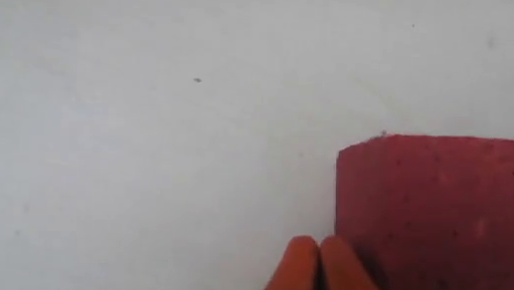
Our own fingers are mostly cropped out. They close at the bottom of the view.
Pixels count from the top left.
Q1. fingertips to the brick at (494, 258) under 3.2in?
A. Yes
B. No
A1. A

